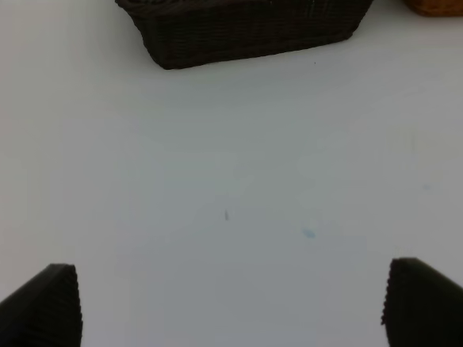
(1) In gripper-forward terms, how far away is the dark basket near [254, 22] from the tips, in cm? Answer in JSON.
Solution: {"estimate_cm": 41.6}
(2) The dark basket near [254, 22] sits on which side of the fingers, left or right? Answer in JSON.
Solution: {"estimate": "right"}
